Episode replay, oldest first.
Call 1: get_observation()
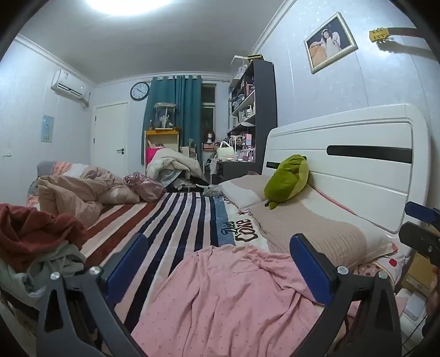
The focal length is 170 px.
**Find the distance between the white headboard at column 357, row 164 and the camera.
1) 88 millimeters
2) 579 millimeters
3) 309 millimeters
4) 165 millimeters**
2

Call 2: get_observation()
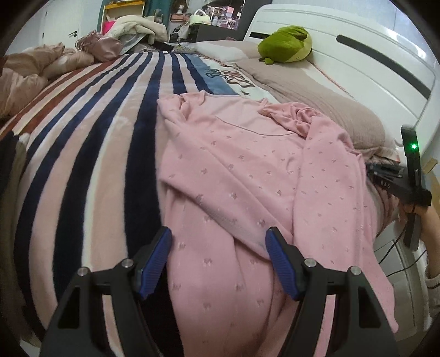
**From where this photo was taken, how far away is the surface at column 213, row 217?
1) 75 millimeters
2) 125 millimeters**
2

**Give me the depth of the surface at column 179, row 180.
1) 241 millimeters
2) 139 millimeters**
2

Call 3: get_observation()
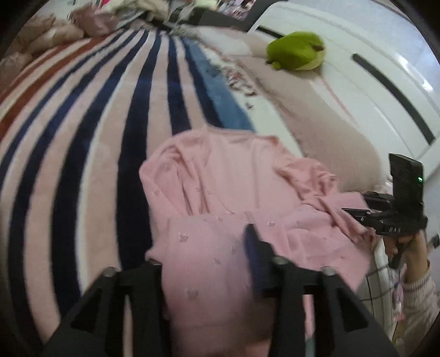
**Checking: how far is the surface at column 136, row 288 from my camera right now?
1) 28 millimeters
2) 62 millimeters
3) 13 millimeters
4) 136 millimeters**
2

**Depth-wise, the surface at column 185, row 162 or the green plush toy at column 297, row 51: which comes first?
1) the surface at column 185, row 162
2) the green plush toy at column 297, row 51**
1

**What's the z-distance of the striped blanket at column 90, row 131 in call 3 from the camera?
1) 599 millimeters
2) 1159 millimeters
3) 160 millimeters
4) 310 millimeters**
3

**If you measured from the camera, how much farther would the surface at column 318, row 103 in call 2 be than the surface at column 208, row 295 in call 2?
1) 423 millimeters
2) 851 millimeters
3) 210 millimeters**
3

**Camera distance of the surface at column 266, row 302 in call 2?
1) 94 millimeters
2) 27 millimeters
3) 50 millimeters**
1

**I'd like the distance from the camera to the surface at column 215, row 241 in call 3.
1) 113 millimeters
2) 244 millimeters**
1

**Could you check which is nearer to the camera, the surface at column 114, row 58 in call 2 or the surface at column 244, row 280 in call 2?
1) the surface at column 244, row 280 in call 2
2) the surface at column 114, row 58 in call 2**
1

